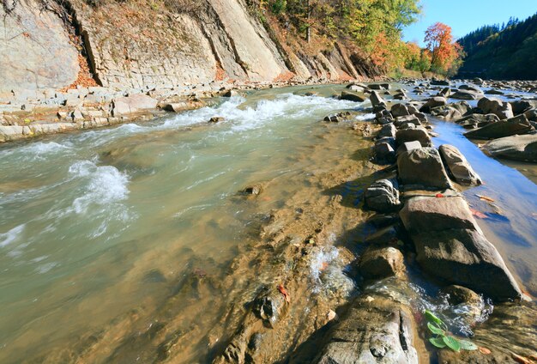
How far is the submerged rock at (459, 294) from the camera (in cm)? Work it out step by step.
Edges: (447, 298), (480, 296)
Physical size: about 28.5 cm
Size in pixels = sqrt((480 - 447)^2 + (298 - 296)^2) = 33 px
Focal length: about 270 px
Depth = focal length * physical size / size in pixels = 270 * 28.5 / 33 = 233.2 cm
